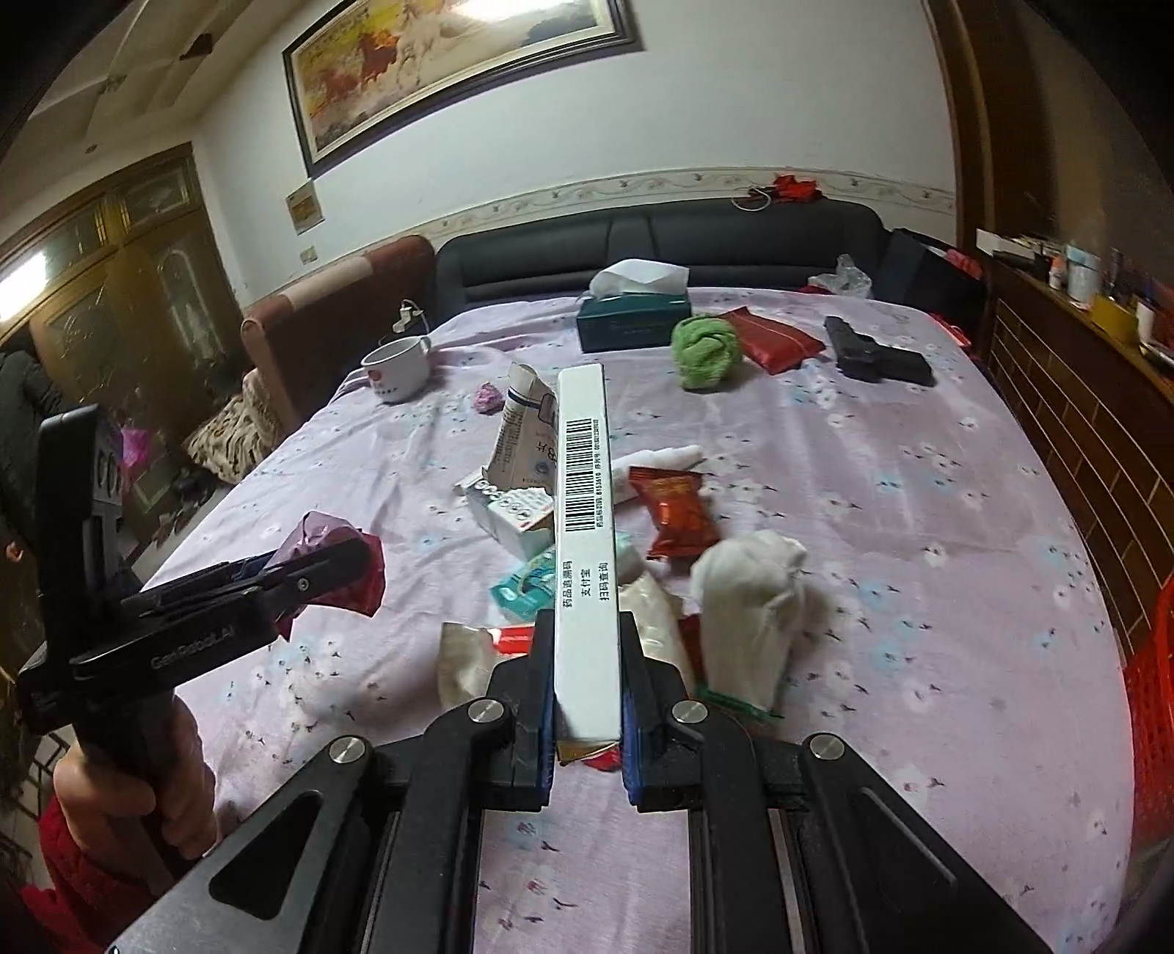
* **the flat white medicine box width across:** 1.4 centimeters
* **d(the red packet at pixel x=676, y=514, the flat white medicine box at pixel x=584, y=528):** 15.9 centimeters
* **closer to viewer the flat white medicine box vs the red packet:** the flat white medicine box
